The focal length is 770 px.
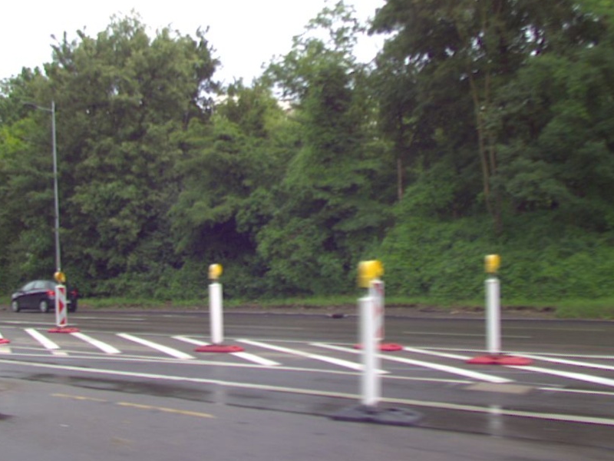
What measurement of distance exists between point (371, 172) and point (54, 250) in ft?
61.5

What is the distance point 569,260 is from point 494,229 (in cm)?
430

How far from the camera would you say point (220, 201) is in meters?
33.9

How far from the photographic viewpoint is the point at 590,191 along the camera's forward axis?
2583 centimetres

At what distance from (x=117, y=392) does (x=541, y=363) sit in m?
6.28

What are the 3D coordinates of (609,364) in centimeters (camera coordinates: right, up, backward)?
(429, -187, -1137)

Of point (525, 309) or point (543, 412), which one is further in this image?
point (525, 309)

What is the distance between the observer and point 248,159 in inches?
1316

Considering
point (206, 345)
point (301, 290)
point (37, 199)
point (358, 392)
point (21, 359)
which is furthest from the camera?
point (37, 199)

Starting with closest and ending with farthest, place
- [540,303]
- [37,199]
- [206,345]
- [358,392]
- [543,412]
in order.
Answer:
[543,412], [358,392], [206,345], [540,303], [37,199]

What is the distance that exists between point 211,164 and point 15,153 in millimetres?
14479

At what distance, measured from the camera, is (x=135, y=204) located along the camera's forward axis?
3588 cm

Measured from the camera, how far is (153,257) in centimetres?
3577

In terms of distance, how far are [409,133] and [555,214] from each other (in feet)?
42.9

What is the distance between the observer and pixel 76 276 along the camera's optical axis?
3779 cm

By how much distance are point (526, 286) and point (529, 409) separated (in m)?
16.9

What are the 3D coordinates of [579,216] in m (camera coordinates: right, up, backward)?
(8.80, 0.41, -26.13)

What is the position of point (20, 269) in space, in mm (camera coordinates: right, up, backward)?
(-15453, -2007, -39843)

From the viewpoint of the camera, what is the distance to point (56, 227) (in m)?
44.6

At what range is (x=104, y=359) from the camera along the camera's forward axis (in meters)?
13.8

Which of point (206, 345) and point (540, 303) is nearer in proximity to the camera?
point (206, 345)

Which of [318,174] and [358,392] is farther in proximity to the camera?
[318,174]

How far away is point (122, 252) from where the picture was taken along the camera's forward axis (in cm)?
3651
